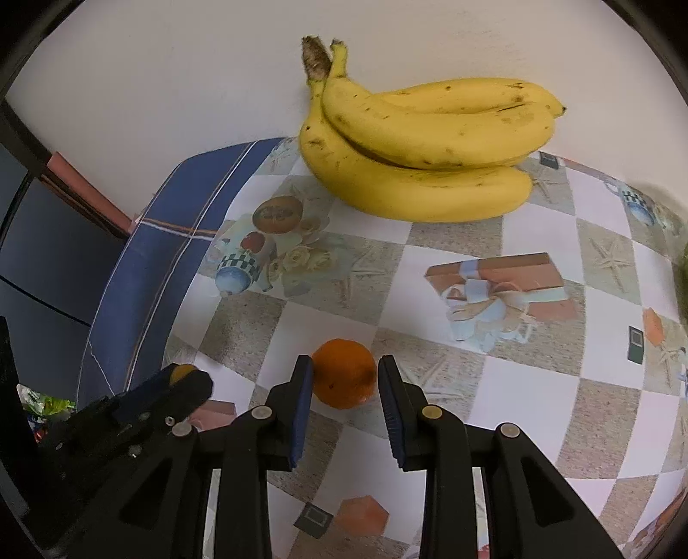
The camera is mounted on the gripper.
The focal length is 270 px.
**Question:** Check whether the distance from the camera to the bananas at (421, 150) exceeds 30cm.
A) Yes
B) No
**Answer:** B)

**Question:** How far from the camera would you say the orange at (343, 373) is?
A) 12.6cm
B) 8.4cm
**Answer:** A)

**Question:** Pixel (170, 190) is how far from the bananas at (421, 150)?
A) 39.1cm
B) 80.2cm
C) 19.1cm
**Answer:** A)

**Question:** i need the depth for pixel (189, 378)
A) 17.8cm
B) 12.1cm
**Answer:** B)

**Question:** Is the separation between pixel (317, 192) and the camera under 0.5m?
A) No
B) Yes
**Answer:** B)

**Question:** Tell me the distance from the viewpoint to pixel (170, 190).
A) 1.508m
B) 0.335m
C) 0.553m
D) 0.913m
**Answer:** B)

